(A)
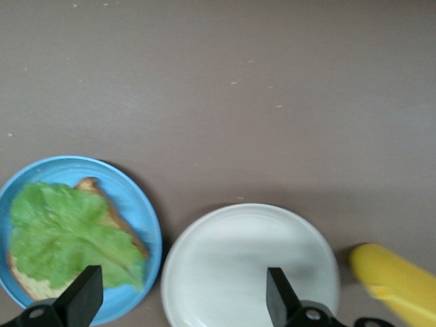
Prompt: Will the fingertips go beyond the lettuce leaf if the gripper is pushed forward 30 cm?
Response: yep

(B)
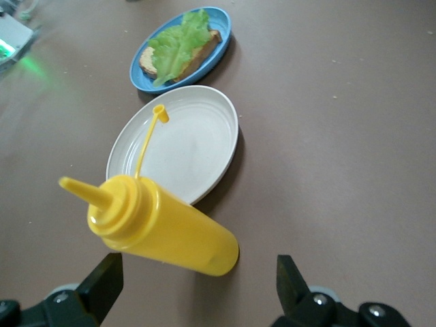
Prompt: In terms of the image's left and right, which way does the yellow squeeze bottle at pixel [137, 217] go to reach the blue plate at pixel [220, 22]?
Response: right

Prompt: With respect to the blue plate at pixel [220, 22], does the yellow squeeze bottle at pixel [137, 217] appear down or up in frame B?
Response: down

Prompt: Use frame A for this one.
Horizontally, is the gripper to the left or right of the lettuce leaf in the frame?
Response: right

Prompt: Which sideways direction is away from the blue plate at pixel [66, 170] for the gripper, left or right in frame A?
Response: right

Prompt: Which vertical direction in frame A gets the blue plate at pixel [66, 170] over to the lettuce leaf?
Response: down

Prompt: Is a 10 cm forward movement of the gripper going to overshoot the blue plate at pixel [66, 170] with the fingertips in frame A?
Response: nope

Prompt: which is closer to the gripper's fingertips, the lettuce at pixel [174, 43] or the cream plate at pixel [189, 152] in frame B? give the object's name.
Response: cream plate

